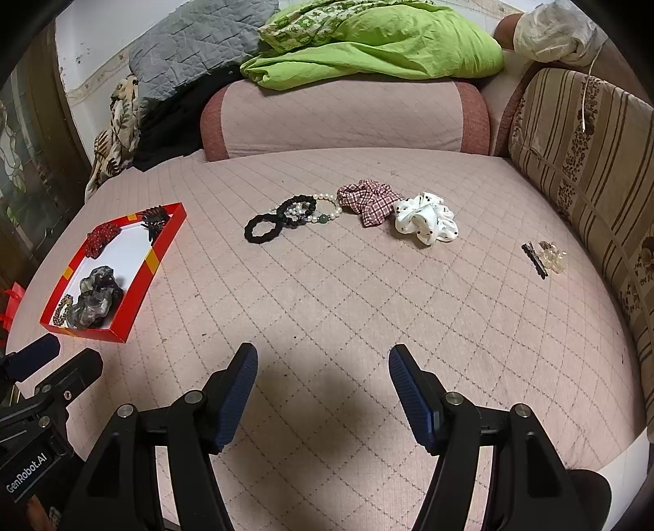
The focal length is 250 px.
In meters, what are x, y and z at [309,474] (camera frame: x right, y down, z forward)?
(-0.010, 0.146, 0.149)

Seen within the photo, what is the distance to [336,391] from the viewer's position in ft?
0.633

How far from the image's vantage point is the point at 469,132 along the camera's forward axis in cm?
47.3

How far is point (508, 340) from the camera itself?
0.195 m

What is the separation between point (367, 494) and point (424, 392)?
5.35 inches

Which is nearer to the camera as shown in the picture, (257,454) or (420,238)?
(257,454)

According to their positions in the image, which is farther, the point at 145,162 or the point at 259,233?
the point at 145,162

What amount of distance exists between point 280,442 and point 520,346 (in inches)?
9.41

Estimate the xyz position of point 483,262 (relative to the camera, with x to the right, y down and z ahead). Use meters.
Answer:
(0.201, -0.024, 0.267)

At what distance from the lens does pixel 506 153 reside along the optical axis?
49.2 cm

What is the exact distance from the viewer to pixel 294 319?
0.245 m

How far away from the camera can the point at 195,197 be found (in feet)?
1.434

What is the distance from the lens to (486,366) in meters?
0.184

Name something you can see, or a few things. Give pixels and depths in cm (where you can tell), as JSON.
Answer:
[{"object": "pearl bracelet", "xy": [327, 213]}, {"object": "white dotted scrunchie", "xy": [425, 220], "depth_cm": 26.0}, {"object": "black hair tie", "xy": [263, 228]}, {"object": "pink bolster", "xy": [343, 119], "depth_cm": 50.5}, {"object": "green blanket", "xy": [368, 44]}, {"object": "plaid scrunchie", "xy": [368, 200], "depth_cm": 32.5}]

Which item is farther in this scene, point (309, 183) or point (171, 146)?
point (171, 146)

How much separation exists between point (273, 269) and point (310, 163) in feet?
0.949

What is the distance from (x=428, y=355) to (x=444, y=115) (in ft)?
1.893

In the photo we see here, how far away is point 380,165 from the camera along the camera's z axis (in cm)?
44.6
